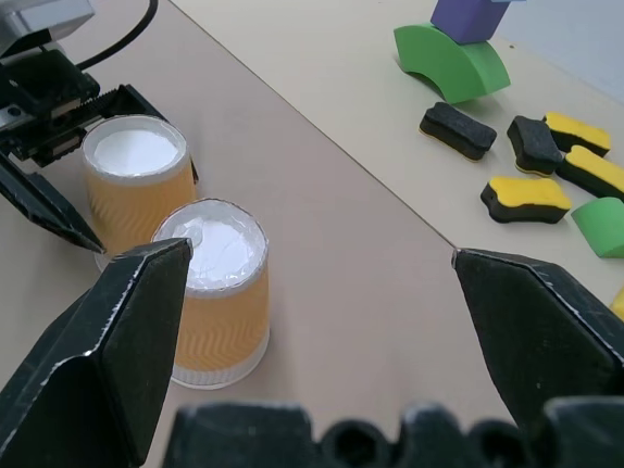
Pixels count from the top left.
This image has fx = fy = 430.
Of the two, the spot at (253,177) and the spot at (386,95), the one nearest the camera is the spot at (253,177).
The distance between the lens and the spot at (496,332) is 3.4 in.
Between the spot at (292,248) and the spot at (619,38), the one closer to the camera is the spot at (292,248).
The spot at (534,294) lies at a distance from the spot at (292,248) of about 9.3 in.
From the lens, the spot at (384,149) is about 15.7 in away.
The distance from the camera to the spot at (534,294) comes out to 2.9 in.
